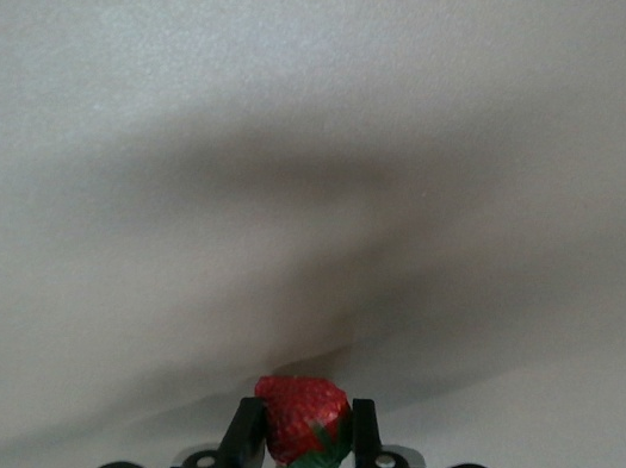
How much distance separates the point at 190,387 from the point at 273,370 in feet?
0.097

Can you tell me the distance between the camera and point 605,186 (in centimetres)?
15.3

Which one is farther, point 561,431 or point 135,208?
point 561,431

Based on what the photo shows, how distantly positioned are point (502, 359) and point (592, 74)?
0.334 feet

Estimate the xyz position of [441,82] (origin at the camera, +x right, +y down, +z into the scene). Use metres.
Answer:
(0.039, -0.046, 0.140)

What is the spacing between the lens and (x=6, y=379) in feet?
0.510

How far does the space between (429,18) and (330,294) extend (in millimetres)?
90

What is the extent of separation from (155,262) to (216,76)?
6.0cm

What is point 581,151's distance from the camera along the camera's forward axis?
149 mm

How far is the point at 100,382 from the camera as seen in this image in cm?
15.8

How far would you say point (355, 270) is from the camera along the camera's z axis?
154 mm

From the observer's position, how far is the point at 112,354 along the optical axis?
15.5 cm

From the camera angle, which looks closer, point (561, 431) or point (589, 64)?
point (589, 64)

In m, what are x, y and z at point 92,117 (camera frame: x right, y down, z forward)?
(-0.063, -0.033, 0.136)

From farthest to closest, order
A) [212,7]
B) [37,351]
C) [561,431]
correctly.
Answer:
[561,431], [37,351], [212,7]

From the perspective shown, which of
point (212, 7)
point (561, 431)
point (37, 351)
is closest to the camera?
point (212, 7)

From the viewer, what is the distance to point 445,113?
0.143 m

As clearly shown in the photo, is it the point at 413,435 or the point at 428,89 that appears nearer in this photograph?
the point at 428,89

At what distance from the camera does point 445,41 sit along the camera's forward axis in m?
0.137

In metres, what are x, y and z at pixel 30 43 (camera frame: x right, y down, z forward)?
(-0.077, -0.052, 0.130)

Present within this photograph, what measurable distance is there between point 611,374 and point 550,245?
64 millimetres

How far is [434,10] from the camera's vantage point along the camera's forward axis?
13.5cm

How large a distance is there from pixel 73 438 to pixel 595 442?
20.3cm
